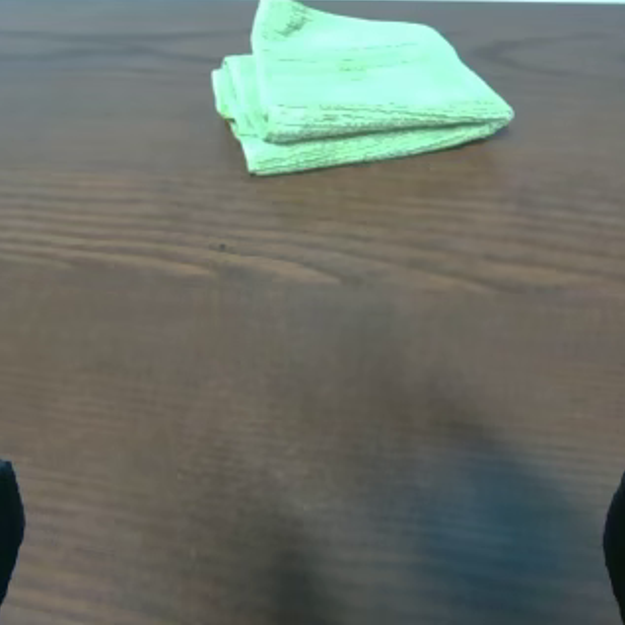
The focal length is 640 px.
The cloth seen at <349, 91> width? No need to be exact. The true width of the cloth seen at <349, 91> is 15 cm.
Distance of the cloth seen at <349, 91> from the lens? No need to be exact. Relative to the camera, the cloth seen at <349, 91> sits at a depth of 37 cm.
